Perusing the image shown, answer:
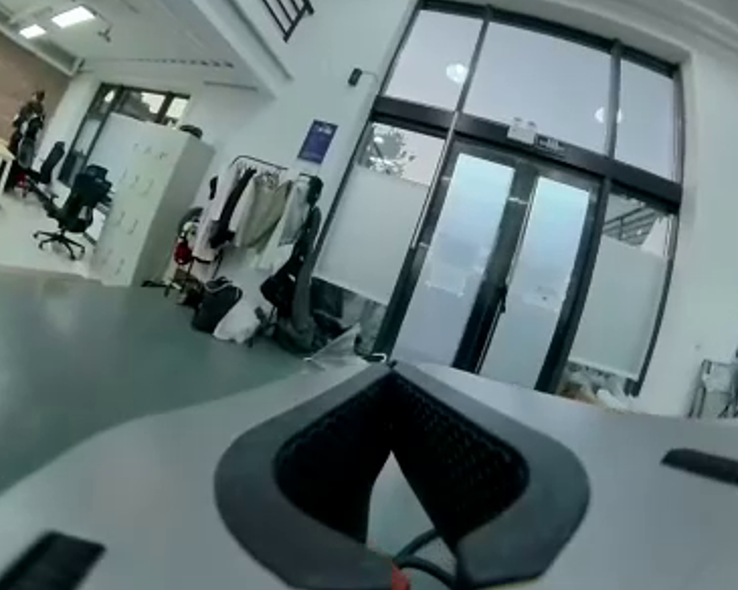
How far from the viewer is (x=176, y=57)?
2.759 meters

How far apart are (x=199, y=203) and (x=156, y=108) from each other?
7.401 ft

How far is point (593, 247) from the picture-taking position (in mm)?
2575

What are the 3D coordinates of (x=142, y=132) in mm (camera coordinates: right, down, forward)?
(-2723, -1737, 2804)

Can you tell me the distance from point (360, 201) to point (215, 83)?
8.156ft

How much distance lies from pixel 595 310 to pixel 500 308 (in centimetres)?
99.9

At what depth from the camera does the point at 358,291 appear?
317.5 centimetres

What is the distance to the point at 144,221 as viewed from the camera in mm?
2800

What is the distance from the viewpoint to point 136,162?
9.296 feet

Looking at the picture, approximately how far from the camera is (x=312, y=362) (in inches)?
107.53

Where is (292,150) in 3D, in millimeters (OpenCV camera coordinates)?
(-813, -1445, 2840)

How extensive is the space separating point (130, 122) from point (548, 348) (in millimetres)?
6354

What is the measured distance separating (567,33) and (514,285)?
329.5cm

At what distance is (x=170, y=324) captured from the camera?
2.246 m

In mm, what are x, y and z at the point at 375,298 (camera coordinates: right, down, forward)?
(60, 34, 3137)

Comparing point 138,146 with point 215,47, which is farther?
point 138,146

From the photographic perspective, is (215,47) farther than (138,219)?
No

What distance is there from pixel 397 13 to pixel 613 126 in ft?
9.404

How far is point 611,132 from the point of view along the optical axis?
2.435m

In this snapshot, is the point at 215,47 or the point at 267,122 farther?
the point at 267,122

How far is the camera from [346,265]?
319.5cm
